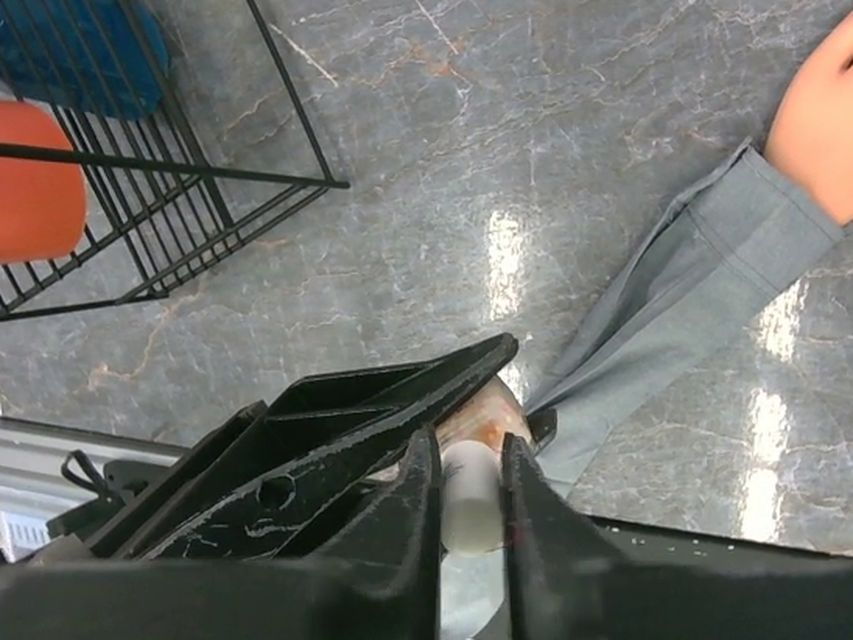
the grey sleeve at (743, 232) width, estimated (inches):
2.7
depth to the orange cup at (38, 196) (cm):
29.4
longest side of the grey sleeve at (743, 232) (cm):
17.9
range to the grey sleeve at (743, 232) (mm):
314
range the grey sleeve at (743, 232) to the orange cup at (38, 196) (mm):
353
